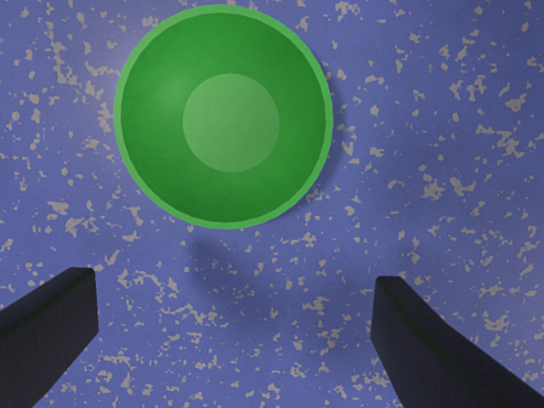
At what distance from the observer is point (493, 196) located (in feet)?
0.623

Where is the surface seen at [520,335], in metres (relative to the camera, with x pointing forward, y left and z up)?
(0.203, -0.134, -0.071)

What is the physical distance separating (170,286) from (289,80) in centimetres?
12.0

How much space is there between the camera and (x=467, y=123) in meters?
0.183

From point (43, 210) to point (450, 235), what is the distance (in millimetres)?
207

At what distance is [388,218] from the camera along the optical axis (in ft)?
0.633

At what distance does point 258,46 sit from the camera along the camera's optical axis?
0.539 feet

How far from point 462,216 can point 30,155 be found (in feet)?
0.714

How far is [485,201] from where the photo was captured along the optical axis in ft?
0.624

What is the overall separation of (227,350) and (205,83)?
139mm

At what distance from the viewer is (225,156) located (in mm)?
185

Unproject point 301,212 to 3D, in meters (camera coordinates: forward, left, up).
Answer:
(0.193, -0.015, -0.004)

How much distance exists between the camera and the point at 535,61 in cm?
17.8

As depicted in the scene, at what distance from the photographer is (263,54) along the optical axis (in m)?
0.167
